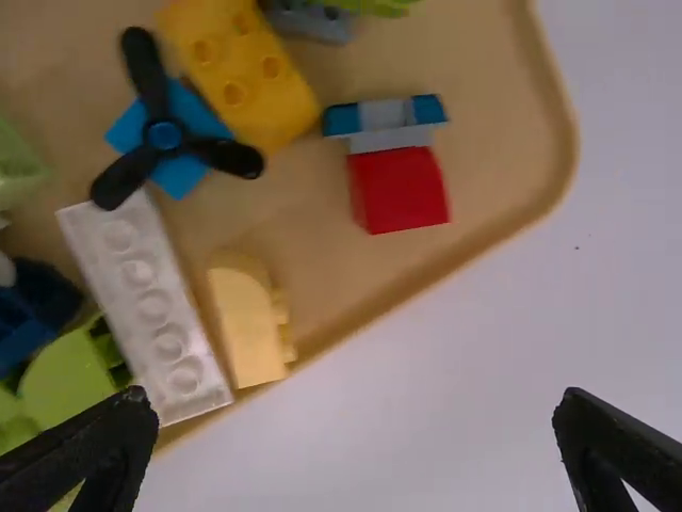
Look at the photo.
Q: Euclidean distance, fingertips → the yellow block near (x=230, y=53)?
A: About 124 millimetres from the yellow block near (x=230, y=53).
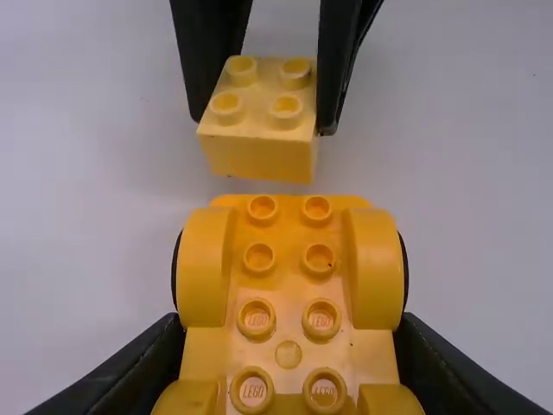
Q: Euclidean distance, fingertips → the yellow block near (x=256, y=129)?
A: About 58 millimetres from the yellow block near (x=256, y=129).
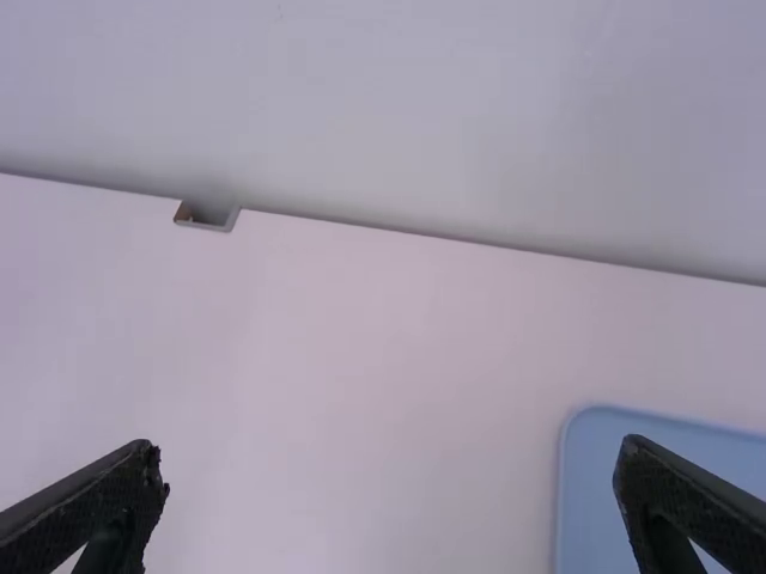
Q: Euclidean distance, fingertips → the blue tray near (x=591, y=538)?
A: About 309 millimetres from the blue tray near (x=591, y=538).
